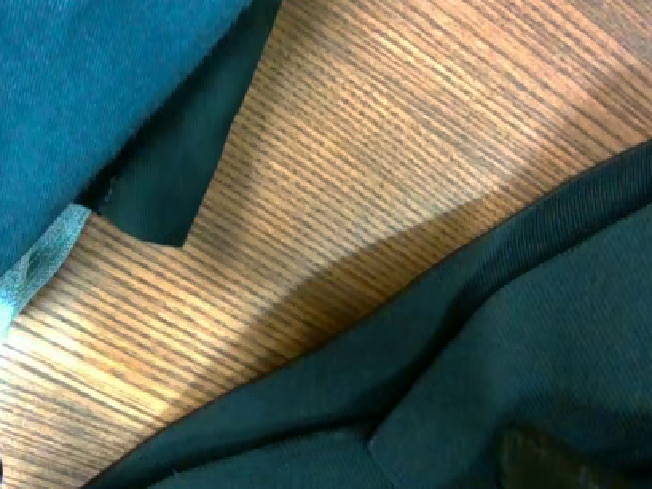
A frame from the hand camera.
alignment offset from the gripper's centerline to the dark cloth @ (576,332)	Right: 8.2 centimeters and up: 0.0 centimeters.
the dark cloth @ (576,332) ahead of fingertips along the gripper's axis	3.7 centimeters.
